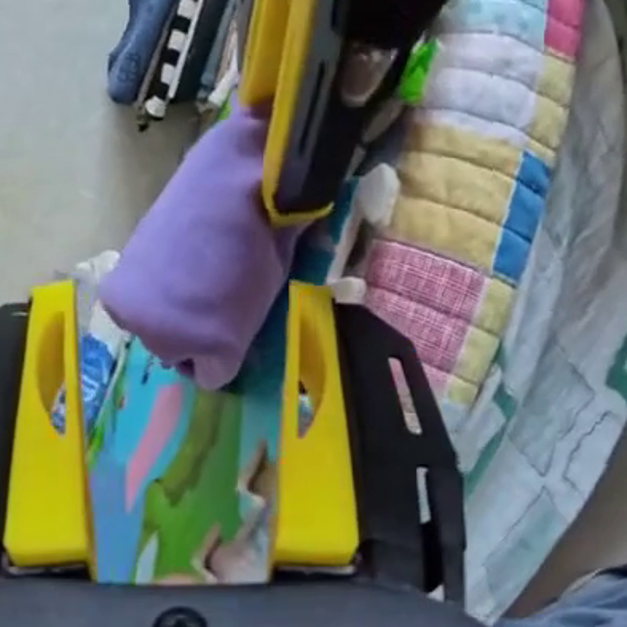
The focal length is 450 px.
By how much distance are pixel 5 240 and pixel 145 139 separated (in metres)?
0.535

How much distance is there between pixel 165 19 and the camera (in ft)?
2.698

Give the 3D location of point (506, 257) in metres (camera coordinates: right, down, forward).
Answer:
(0.145, -0.038, 0.326)

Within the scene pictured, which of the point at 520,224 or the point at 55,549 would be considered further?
the point at 520,224

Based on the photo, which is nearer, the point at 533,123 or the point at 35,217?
the point at 533,123

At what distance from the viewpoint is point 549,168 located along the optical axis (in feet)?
1.099

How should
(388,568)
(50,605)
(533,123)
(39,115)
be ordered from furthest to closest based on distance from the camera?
(39,115) → (533,123) → (388,568) → (50,605)

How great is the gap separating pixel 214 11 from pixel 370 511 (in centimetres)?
107.2

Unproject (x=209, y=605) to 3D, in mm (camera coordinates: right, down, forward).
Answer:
(-11, 38, 50)

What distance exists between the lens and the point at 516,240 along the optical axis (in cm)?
32.8

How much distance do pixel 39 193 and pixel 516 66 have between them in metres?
1.268

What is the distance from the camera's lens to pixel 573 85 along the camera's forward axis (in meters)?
0.322

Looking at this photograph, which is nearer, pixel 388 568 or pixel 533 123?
pixel 388 568

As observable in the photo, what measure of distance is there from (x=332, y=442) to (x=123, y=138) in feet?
4.502

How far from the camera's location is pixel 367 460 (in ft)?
0.266

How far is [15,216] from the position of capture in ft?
3.588

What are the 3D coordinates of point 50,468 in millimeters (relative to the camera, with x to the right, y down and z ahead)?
(-43, 28, 65)

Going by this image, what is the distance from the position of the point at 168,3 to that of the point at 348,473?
1062 millimetres

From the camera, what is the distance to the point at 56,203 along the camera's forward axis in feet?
3.769

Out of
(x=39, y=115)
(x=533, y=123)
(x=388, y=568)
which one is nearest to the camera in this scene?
(x=388, y=568)

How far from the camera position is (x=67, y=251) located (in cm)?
120.0

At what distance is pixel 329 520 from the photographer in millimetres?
70
